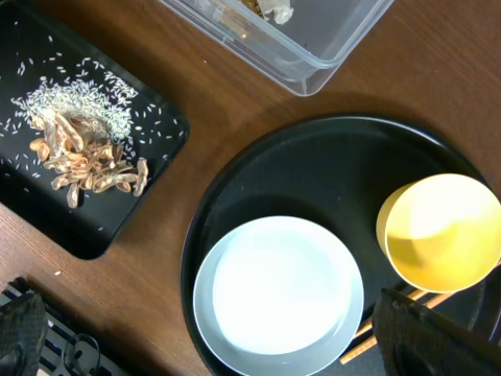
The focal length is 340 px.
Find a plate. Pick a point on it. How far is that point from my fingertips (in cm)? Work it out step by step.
Where the fingertips would meet: pixel (210, 308), depth ≈ 9.5 cm
Plate: pixel (280, 292), depth ≈ 38.9 cm
Forward = object depth - fingertip depth = 38.9 - 9.5 = 29.4 cm
Right of the fingertips ≈ 7.7 cm
Down from the fingertips ≈ 8.6 cm
Total distance = √(forward² + right² + down²) = √(29.4² + 7.7² + 8.6²) = 31.6 cm
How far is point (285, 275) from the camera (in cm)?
38.8
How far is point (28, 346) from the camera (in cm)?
8.6
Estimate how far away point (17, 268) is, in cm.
39.4
